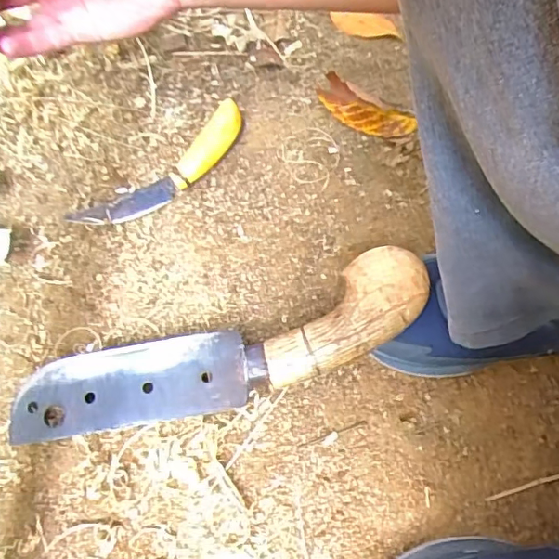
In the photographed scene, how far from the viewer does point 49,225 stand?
1.843 feet

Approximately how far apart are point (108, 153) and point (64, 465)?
0.330m

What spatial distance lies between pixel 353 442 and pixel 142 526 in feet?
0.627

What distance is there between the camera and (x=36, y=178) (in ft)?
1.889

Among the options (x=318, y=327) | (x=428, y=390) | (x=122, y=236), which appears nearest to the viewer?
(x=318, y=327)

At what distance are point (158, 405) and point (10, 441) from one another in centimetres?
13.8

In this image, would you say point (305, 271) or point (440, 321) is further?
point (305, 271)

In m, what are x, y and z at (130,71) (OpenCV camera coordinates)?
(-0.176, -0.246, 0.627)

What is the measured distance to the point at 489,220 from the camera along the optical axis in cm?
30.8

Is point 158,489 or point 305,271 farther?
point 305,271

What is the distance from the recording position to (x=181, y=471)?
0.448 metres

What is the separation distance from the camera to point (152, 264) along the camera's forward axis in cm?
54.6

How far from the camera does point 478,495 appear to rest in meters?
0.457

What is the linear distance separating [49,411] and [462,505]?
369 mm

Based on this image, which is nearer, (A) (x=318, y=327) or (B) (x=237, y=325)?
(A) (x=318, y=327)

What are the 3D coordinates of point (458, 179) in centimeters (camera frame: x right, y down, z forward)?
(9.3, -5.2, 27.7)

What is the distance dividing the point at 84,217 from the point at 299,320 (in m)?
0.252

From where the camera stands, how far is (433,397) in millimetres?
497

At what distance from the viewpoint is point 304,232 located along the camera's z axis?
0.558m

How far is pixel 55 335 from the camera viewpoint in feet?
1.667

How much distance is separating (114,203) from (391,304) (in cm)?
31.5

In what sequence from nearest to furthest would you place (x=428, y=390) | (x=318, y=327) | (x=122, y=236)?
(x=318, y=327)
(x=428, y=390)
(x=122, y=236)

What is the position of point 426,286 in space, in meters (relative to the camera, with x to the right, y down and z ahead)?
(0.124, 0.006, 0.447)
